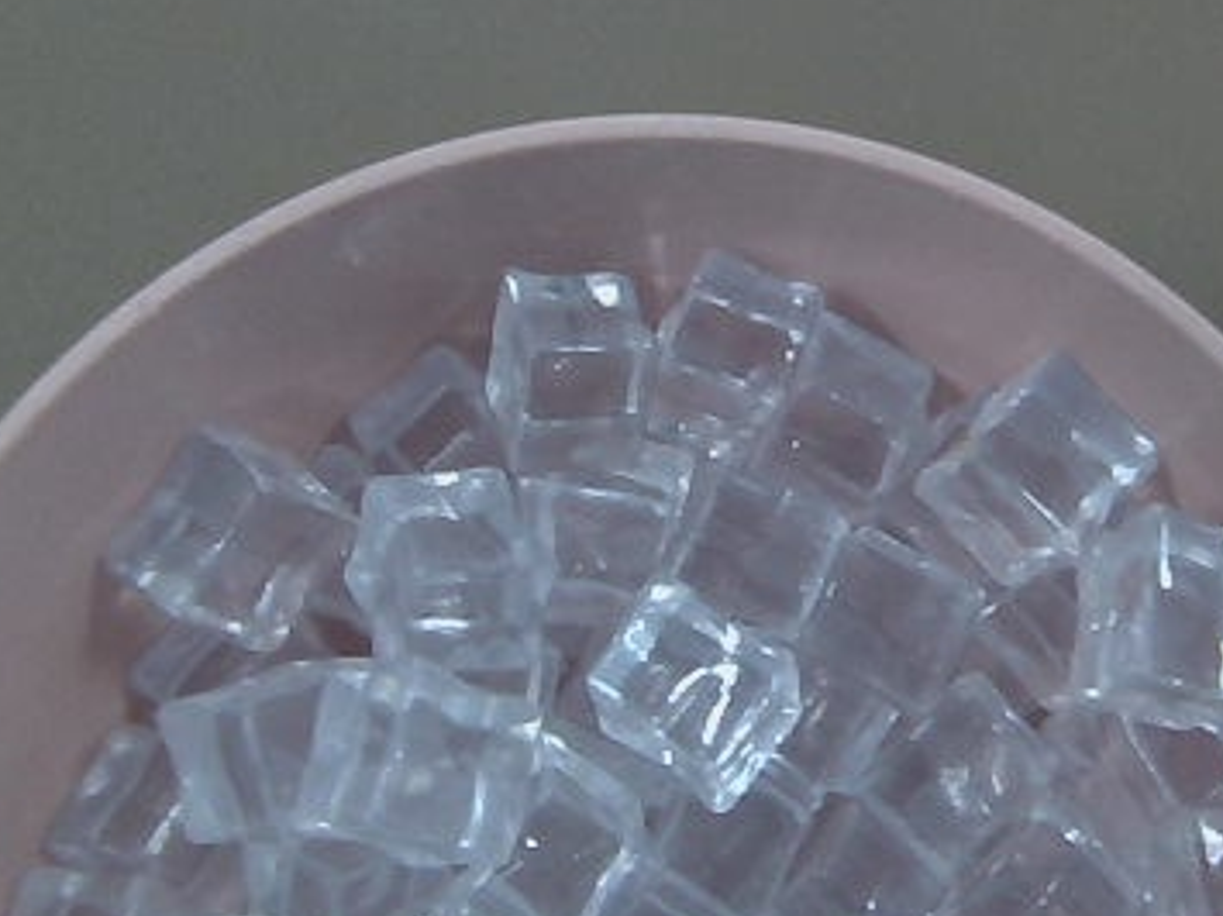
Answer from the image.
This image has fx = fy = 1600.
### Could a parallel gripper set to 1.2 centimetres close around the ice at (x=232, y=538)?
No

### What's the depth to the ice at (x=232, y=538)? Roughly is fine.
22 centimetres

